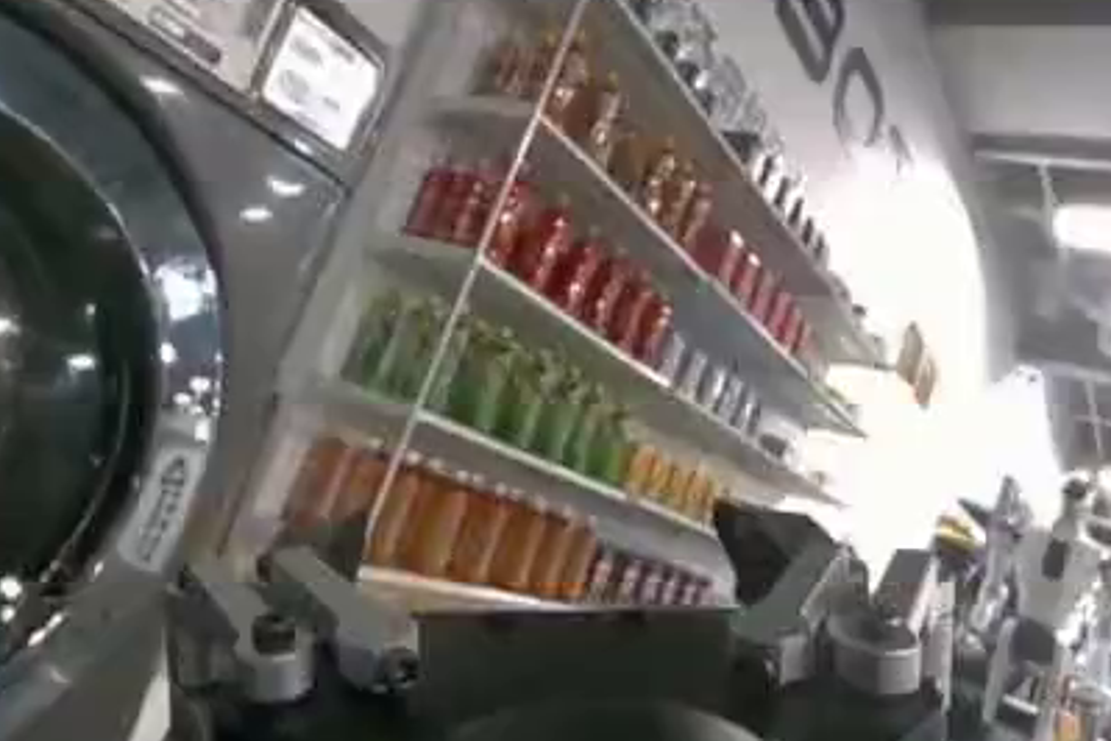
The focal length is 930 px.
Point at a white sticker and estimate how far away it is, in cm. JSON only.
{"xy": [157, 519], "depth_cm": 75.9}
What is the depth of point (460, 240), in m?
1.987
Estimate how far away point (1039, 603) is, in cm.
413.8
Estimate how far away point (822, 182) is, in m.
4.110
